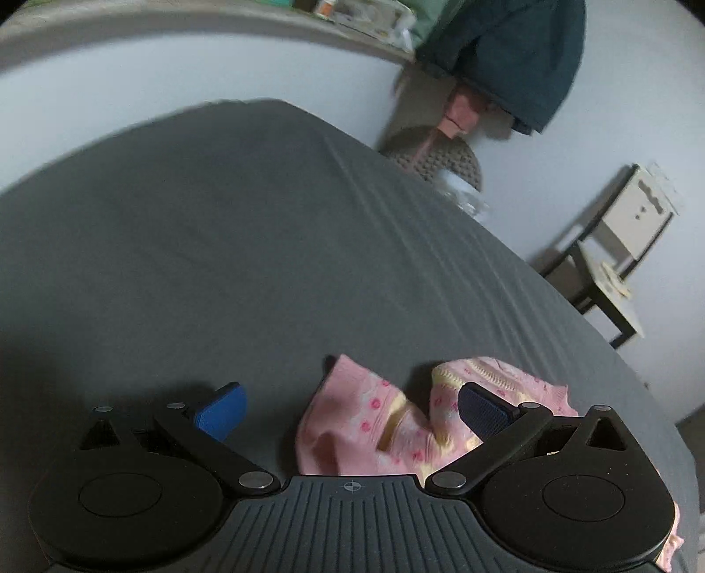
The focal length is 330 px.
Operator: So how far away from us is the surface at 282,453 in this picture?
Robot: 153 mm
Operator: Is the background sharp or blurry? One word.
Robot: Blurry
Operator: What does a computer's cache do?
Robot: It keeps frequently used data close at hand so it can be accessed faster.
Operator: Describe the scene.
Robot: A black gripper with blue pads on its fingers is over a bed covered in a dark grey sheet, with a crumpled pink and cream patterned cloth lying near it. Behind the bed are pale walls, a chair, some hanging dark clothing and a shelf with items on it.
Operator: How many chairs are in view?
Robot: There is one chair in view.
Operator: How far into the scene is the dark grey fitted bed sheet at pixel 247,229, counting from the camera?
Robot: 236 mm
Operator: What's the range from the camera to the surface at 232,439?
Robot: 145 mm
